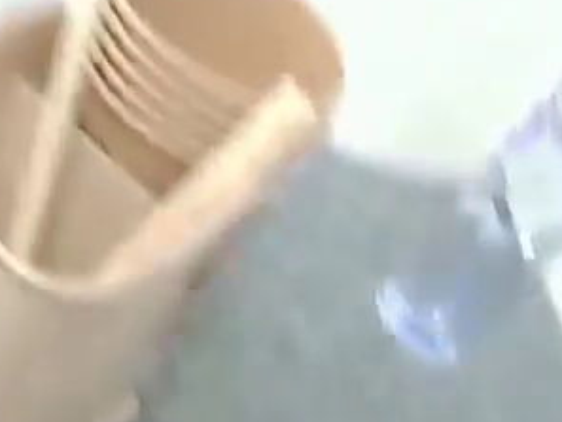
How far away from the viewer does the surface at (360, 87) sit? about 59.3 cm
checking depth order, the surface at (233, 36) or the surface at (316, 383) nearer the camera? the surface at (233, 36)
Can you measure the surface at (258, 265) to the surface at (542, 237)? about 14.7 cm
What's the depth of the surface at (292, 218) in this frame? about 50.5 cm
